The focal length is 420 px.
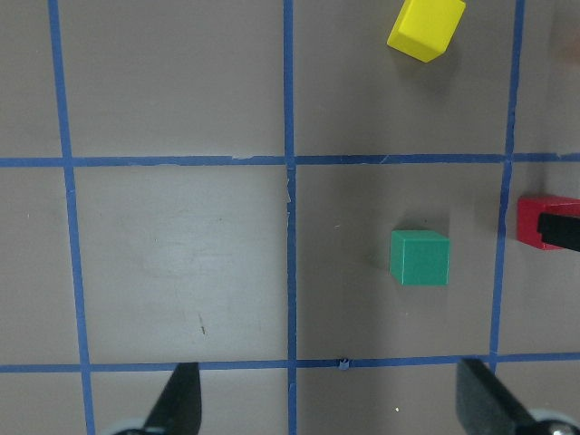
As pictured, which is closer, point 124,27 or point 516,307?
point 124,27

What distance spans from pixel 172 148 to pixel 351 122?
0.638ft

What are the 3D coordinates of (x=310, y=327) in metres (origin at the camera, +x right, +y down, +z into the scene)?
(0.019, 0.130, 0.490)

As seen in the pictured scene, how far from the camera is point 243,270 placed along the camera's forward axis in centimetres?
47.6

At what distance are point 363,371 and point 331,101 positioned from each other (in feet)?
1.03

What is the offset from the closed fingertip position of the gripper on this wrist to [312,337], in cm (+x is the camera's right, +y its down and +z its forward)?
(0.9, 8.3, 33.1)

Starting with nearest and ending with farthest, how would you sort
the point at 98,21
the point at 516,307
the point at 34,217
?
the point at 98,21, the point at 34,217, the point at 516,307

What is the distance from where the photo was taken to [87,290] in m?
0.47

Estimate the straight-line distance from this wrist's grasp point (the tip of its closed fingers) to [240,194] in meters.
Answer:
0.32

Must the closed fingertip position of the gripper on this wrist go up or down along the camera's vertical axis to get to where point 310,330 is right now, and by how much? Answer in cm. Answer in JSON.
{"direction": "down", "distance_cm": 7.4}

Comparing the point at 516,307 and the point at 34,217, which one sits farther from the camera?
the point at 516,307

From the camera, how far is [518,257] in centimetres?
48.4

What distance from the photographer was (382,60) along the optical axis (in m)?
0.44

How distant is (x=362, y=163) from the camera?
461mm

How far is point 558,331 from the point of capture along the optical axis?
1.640 feet

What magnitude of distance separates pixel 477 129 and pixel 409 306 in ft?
0.70

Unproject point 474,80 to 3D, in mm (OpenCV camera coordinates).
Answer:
(194, -147, 450)

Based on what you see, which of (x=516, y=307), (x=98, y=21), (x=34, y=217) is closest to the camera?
(x=98, y=21)

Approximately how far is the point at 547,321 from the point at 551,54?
0.30 m

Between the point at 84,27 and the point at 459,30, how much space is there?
38.9 cm

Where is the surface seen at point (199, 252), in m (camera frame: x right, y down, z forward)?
(-0.106, 0.040, 0.471)

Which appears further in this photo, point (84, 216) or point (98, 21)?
point (84, 216)

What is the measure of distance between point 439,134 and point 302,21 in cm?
18.9

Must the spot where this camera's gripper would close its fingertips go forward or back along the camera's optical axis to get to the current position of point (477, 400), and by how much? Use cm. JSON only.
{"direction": "back", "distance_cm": 3.2}

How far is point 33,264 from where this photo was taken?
1.535 feet

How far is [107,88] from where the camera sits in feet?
1.44

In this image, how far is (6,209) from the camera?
45.7 centimetres
